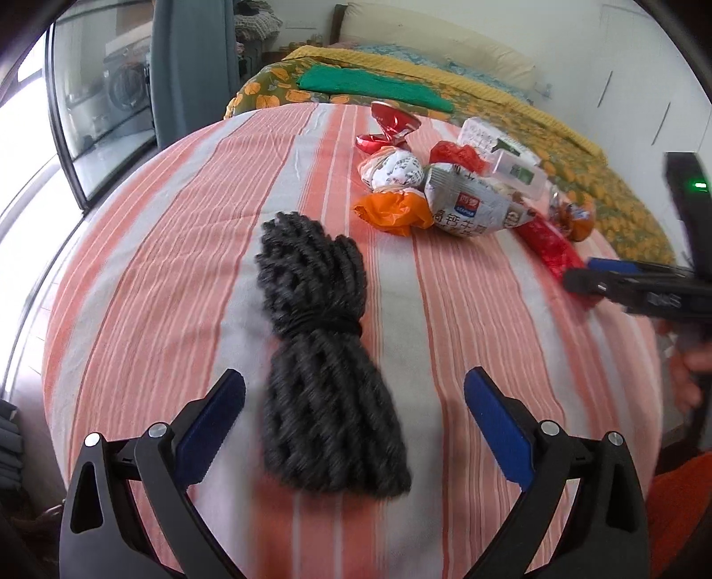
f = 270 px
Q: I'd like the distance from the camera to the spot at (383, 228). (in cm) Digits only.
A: 17.6
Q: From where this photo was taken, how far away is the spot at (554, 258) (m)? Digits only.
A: 0.194
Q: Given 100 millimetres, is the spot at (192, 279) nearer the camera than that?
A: no
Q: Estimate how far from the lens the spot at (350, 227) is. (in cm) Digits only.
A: 18.4
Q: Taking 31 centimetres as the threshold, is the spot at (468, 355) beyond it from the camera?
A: no
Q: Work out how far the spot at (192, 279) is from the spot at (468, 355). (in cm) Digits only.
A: 16.4
